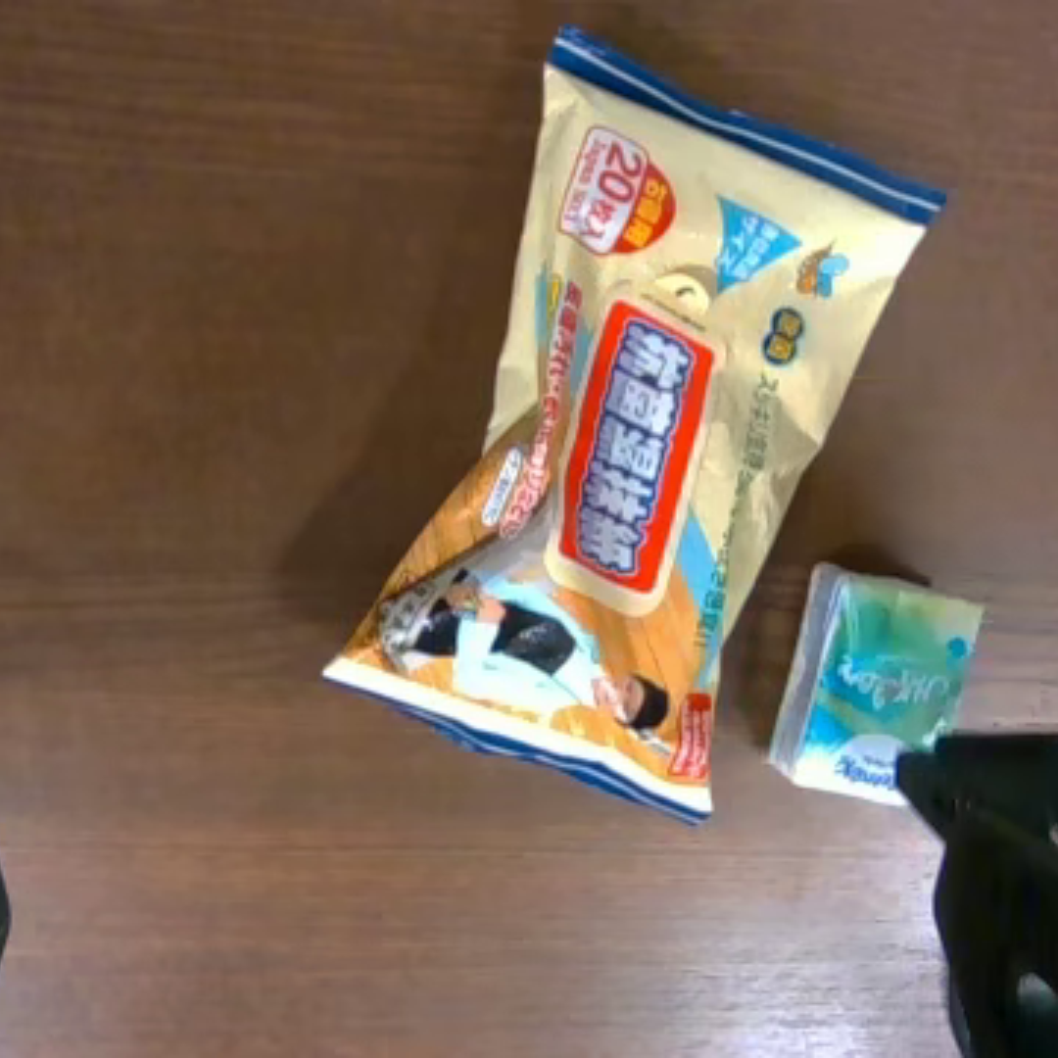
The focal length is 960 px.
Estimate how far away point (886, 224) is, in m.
0.317
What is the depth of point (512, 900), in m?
0.346
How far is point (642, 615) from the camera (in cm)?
29.8
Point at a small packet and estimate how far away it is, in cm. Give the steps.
Pixel: (883, 648)
Edges: (849, 791), (900, 582)
Span in the image = √((900 - 849)² + (791 - 582)²) = 215 px
Actual span ≈ 7.3 cm
Distance from the camera = focal length × actual span / span in the image = 960 × 7.3 / 215 = 32.6 cm
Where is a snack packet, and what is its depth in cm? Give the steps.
Pixel: (721, 236)
Edges: (506, 754), (749, 120)
Span in the image = √((749 - 506)² + (754 - 120)²) = 679 px
Actual span ≈ 21.8 cm
Distance from the camera = focal length × actual span / span in the image = 960 × 21.8 / 679 = 30.8 cm
